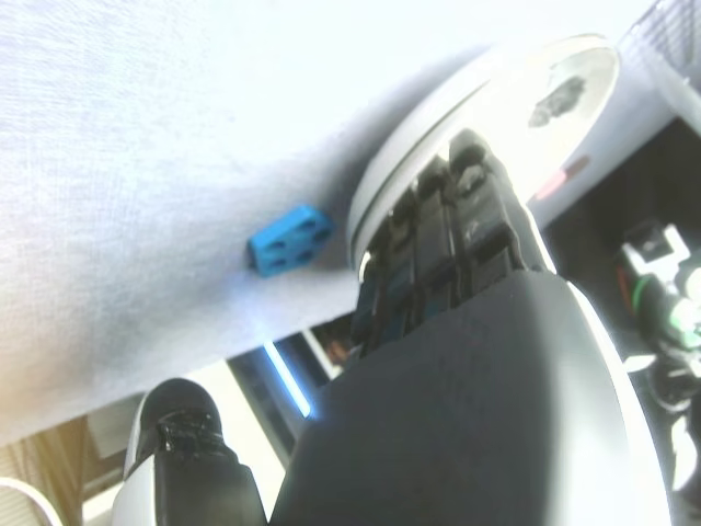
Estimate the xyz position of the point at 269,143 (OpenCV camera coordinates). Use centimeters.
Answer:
(-4.2, -5.4, 14.3)

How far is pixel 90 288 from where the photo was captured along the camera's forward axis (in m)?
0.14

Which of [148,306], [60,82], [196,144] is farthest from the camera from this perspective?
[148,306]

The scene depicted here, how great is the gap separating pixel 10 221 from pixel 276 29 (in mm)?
99

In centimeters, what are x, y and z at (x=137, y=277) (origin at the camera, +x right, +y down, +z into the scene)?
(-10.3, -0.1, 15.5)

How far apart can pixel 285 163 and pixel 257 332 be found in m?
0.17

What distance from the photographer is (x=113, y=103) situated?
0.319ft

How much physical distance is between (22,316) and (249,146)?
0.353ft

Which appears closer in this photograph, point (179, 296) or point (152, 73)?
point (152, 73)

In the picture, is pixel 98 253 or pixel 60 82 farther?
pixel 98 253

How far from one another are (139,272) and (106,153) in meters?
0.06

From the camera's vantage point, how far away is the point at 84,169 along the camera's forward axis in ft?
0.35

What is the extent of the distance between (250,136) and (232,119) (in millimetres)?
10

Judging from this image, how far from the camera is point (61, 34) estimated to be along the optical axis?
7.8 cm

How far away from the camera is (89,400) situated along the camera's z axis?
8.32 inches

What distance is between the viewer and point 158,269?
159 mm

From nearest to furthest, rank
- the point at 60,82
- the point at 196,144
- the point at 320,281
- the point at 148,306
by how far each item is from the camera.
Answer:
the point at 60,82 → the point at 196,144 → the point at 148,306 → the point at 320,281

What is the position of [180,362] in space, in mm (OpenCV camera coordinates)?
(-134, 57, 249)

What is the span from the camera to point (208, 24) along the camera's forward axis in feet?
0.32

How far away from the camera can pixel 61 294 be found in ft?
0.45

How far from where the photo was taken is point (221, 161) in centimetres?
13.6

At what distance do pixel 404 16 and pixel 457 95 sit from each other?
0.114 feet

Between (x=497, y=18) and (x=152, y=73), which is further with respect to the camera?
(x=497, y=18)
